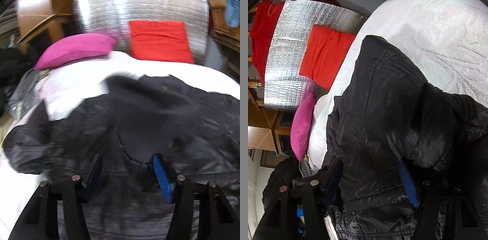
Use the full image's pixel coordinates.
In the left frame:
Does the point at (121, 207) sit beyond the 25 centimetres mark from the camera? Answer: no
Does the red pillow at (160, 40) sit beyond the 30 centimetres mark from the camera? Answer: yes
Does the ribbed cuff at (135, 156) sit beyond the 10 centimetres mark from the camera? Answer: yes
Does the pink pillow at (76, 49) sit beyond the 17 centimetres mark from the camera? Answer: yes
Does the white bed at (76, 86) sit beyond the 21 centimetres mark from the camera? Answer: yes
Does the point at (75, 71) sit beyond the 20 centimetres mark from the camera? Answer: yes
